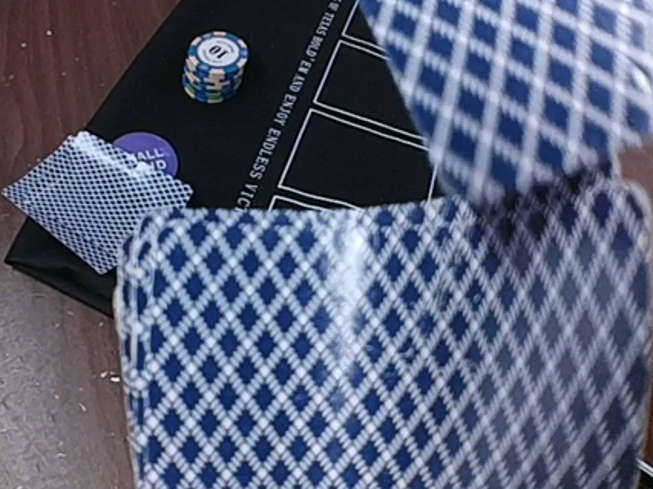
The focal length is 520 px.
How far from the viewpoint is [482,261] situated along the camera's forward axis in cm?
5.3

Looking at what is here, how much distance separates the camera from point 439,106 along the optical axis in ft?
0.15

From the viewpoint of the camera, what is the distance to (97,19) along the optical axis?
1.165ft

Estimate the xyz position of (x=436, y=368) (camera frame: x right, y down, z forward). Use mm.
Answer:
(11, 13, 53)

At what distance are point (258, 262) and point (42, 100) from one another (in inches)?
13.30

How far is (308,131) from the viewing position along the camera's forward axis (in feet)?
1.12

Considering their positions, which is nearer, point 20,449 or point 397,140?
point 20,449

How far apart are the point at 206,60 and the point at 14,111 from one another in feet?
0.46

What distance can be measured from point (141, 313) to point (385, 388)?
27 mm

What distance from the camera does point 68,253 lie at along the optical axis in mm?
262

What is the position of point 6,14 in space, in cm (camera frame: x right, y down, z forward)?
(-26.3, -18.6, 34.1)

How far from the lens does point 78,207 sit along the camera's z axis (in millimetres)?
275

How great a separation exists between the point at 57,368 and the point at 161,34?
0.25 meters

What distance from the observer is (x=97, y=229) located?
27.1cm

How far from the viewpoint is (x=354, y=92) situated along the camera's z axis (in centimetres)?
36.4

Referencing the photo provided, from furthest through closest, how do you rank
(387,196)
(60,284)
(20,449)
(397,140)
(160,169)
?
(397,140)
(387,196)
(160,169)
(60,284)
(20,449)

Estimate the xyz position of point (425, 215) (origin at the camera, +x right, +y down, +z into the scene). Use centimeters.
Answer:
(1.1, -0.3, 5.5)

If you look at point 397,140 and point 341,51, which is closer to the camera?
point 397,140

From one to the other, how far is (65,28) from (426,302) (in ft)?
1.32

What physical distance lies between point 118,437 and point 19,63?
0.28m

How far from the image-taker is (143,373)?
0.05m

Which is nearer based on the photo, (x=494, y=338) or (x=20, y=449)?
(x=494, y=338)

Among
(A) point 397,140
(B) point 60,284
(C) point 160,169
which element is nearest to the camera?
(B) point 60,284
